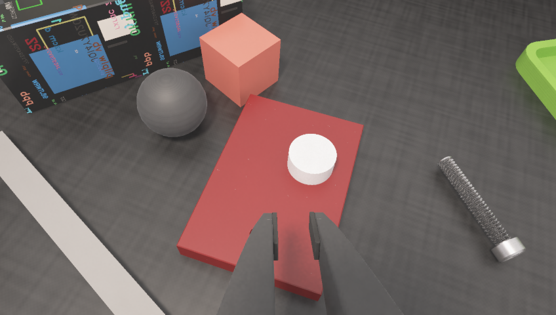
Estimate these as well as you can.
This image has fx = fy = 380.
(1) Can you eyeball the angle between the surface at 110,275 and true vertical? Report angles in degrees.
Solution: 90
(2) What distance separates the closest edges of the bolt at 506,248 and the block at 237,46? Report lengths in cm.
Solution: 13
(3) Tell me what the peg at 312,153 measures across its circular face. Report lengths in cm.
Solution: 3
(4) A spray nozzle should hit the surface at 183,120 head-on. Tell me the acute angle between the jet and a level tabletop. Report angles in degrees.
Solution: 14
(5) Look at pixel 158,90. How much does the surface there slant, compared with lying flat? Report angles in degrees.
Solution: 23
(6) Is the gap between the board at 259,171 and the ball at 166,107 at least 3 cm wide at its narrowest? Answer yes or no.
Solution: no
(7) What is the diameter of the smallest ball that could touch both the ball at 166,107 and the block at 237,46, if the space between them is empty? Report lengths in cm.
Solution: 2
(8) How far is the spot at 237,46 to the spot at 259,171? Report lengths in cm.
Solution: 8
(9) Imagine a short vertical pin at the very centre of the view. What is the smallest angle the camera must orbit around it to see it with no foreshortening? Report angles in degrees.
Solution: 57
